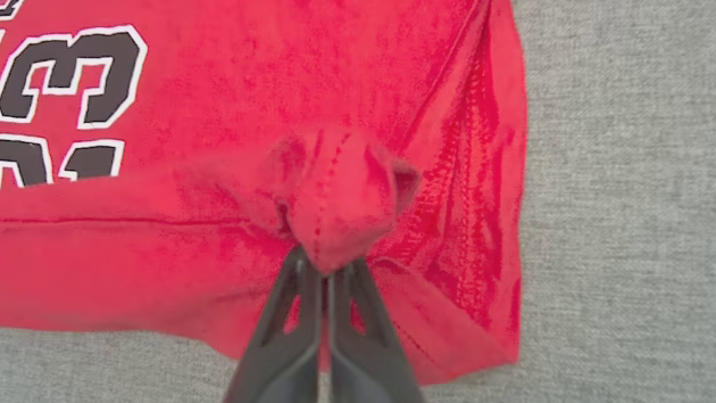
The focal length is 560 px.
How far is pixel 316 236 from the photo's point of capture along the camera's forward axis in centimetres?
9.0

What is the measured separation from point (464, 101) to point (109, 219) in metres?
0.108

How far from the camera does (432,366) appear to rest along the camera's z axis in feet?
0.490

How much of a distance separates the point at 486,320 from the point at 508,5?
92 mm

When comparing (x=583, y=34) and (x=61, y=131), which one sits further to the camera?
(x=61, y=131)

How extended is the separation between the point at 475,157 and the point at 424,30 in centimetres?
4.6

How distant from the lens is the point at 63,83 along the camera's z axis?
222 millimetres

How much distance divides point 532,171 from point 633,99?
3.2 cm

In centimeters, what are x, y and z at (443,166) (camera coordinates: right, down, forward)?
(2.4, -1.0, 16.0)

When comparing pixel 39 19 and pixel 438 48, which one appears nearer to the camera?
pixel 438 48

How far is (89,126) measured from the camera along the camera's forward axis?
0.212 m

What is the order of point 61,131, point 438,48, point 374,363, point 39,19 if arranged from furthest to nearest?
point 39,19 > point 61,131 > point 438,48 > point 374,363

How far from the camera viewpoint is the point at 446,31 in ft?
0.568

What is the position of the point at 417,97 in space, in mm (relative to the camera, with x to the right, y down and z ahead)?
(18, -31, 170)

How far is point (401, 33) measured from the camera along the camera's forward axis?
0.585ft

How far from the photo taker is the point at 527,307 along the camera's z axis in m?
0.151

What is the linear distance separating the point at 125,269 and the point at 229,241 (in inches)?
1.52

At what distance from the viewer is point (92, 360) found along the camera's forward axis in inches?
7.53

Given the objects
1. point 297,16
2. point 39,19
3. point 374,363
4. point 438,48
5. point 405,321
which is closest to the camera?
point 374,363

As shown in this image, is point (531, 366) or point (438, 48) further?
point (438, 48)

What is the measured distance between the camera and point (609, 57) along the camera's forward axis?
0.160 metres

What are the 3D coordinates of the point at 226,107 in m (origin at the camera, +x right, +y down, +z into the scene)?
(-0.046, -0.033, 0.192)

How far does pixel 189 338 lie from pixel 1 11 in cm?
19.5
